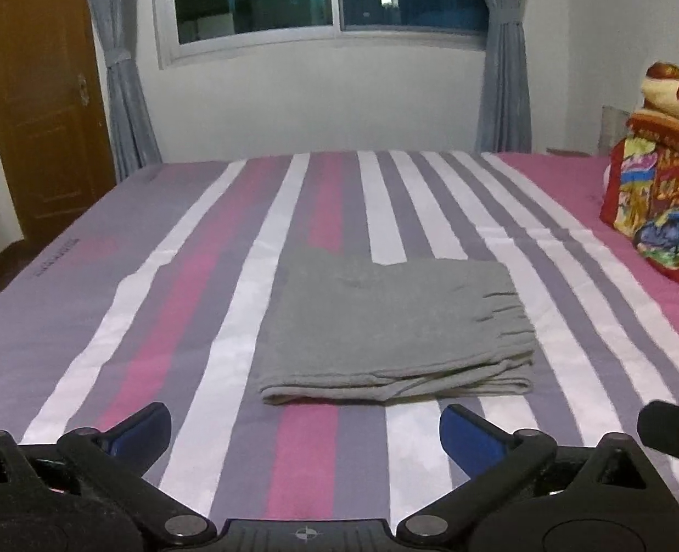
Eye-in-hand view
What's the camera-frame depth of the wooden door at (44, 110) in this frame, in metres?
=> About 1.728 m.
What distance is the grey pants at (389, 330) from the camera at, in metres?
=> About 0.447 m.
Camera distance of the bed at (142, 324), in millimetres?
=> About 528 mm.
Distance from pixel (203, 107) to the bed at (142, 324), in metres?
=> About 1.680 m.
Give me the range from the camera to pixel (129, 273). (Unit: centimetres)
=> About 65.3 cm.
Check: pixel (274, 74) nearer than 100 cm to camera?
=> No.
